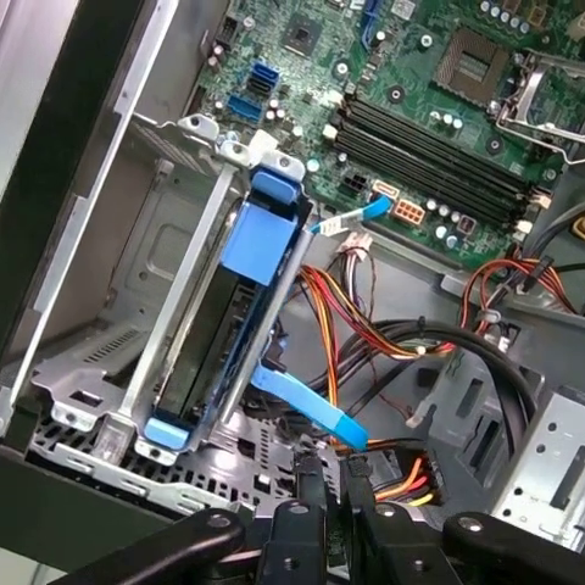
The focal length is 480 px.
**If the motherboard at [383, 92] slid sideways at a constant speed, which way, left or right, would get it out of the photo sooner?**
right

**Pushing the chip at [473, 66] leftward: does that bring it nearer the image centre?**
yes

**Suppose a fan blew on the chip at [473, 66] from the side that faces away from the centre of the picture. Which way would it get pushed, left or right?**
left

